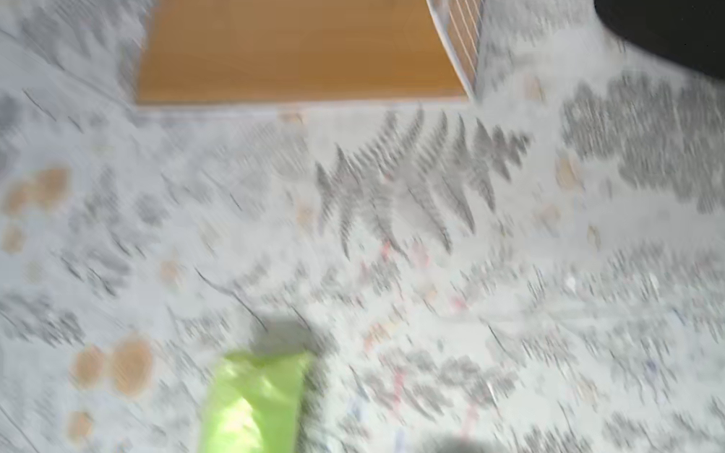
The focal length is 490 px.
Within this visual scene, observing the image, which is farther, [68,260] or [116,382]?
[68,260]

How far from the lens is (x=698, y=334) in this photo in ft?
0.77

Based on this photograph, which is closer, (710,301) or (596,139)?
(710,301)

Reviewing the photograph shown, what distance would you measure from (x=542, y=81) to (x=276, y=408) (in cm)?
25.2

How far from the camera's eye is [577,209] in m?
0.28

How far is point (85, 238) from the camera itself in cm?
44.7

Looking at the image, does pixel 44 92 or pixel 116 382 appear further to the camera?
pixel 44 92

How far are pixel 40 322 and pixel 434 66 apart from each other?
14.41 inches

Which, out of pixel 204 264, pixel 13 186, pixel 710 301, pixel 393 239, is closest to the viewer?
pixel 710 301

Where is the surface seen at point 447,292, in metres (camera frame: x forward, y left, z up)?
(0.303, -0.055, -0.039)

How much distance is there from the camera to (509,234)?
0.29 metres

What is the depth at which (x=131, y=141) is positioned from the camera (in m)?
0.45

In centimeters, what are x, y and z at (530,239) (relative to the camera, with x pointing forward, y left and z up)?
(28.7, -10.5, -0.7)

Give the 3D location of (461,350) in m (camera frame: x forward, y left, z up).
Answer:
(0.291, -0.062, -0.070)

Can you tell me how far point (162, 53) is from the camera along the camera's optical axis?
1.472ft

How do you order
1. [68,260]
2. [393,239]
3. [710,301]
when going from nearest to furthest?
[710,301] → [393,239] → [68,260]

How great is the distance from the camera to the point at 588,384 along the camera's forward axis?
0.835 ft

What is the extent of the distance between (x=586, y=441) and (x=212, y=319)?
0.26m

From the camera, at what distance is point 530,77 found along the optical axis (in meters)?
0.31

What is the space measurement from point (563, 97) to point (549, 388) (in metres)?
0.17

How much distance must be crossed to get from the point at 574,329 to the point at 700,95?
153 millimetres

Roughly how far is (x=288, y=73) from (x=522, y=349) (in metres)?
0.26

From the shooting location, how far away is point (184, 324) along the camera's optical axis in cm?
38.4
